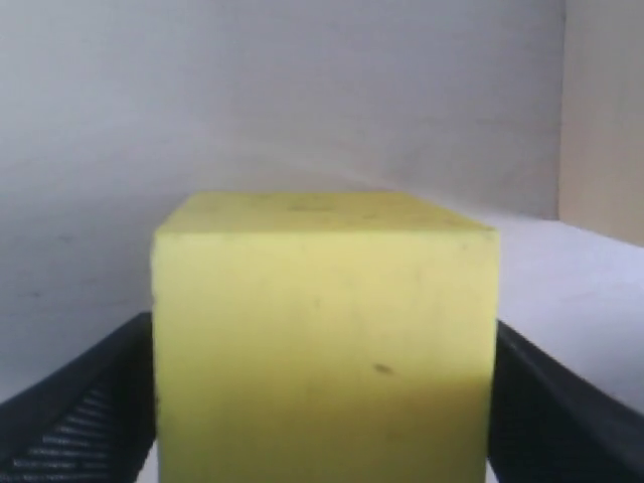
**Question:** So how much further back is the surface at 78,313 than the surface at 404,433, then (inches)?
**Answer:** About 1.9 inches further away.

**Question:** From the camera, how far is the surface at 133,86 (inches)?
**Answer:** Somewhere near 5.1 inches.

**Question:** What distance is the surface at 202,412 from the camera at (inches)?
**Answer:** The camera is 3.3 inches from the surface at 202,412.

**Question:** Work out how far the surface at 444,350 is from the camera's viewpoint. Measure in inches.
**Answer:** 3.4 inches or so.

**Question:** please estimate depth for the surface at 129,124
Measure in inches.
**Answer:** The surface at 129,124 sits about 5.2 inches away.

